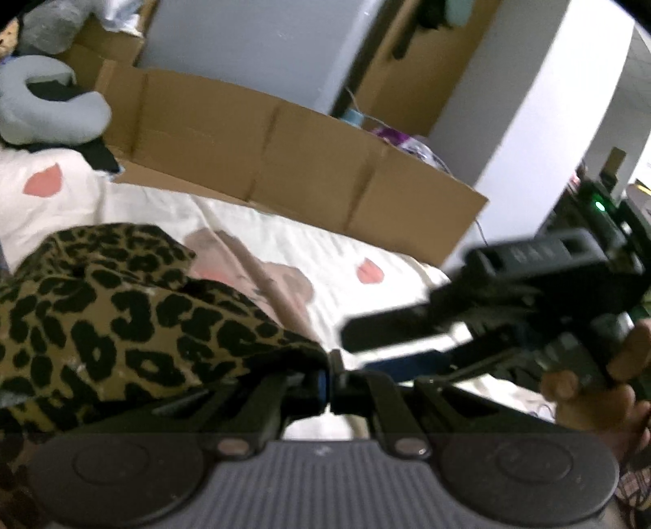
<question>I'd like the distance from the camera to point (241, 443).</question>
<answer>6 cm</answer>
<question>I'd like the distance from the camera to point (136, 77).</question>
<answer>39 cm</answer>
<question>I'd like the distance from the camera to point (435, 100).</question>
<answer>68 cm</answer>
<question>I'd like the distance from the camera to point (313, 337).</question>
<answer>33 cm</answer>
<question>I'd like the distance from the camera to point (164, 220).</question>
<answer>38 cm</answer>
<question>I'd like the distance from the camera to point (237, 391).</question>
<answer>9 cm</answer>
